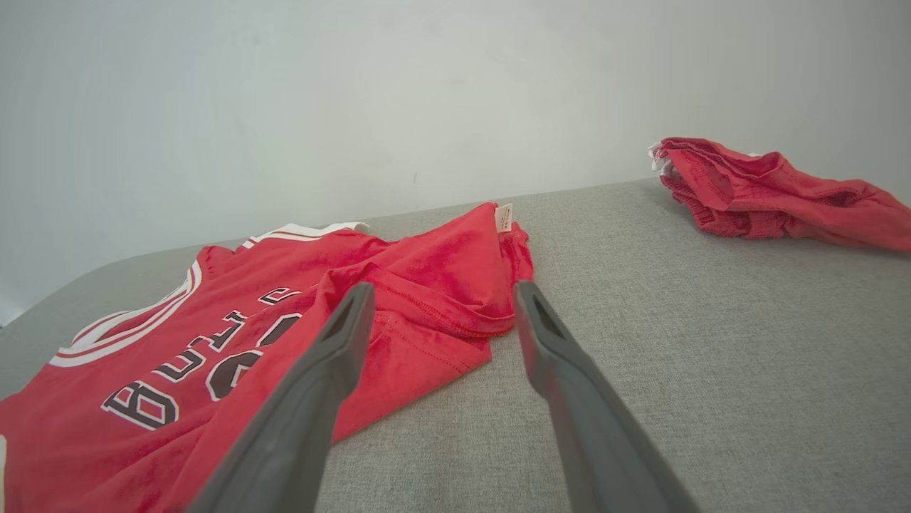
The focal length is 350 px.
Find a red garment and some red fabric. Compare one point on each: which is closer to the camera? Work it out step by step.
Red garment: at (124, 421), depth ≈ 21.5 cm
Red fabric: at (751, 198), depth ≈ 25.0 cm
Compare the depths: 21.5 < 25.0
Answer: red garment
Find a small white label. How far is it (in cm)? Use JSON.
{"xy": [504, 218], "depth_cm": 29.5}
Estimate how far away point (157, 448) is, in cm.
19.8
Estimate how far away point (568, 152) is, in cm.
55.8
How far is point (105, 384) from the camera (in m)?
0.251
